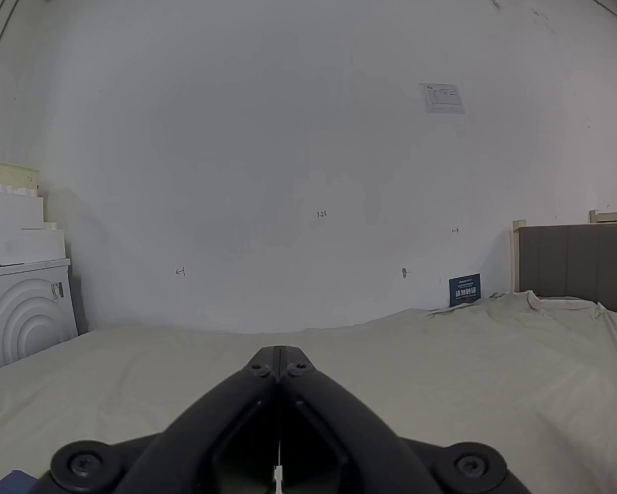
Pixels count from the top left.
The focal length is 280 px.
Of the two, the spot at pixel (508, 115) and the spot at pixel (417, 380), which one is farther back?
the spot at pixel (508, 115)
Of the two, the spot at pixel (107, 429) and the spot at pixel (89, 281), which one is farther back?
the spot at pixel (89, 281)
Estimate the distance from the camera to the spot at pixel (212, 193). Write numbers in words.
one hundred fifteen centimetres
